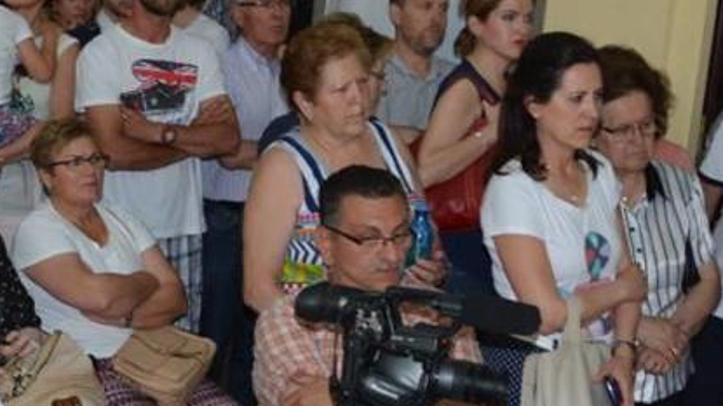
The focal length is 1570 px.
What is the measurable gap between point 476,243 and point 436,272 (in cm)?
47

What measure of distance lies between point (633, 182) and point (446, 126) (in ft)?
1.81

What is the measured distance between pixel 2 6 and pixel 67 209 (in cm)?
132

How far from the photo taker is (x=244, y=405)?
4842 mm

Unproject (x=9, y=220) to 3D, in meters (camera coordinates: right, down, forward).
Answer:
(-1.09, 0.05, 4.86)

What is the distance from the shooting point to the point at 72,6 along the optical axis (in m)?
5.79

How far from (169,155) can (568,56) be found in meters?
1.59

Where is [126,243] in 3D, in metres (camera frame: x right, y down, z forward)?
(-0.61, 0.10, 4.08)

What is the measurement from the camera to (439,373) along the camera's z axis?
244 cm

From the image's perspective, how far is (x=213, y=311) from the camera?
4.95 meters

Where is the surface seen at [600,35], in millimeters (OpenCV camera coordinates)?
(769, -538, 5109)

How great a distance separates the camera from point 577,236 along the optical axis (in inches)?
135

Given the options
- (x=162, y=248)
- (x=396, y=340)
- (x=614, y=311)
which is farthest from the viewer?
(x=162, y=248)

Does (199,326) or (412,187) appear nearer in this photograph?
(412,187)

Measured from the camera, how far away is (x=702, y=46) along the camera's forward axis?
4927 mm

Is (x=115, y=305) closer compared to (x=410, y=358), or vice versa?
(x=410, y=358)

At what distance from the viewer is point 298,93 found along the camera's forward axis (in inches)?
145

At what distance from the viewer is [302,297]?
2542mm

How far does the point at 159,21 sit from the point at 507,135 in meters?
1.61

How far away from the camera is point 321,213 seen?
3093 millimetres

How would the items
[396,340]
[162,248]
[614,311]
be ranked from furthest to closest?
1. [162,248]
2. [614,311]
3. [396,340]

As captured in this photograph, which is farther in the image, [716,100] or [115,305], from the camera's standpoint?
[716,100]

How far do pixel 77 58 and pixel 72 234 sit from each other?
3.61 feet
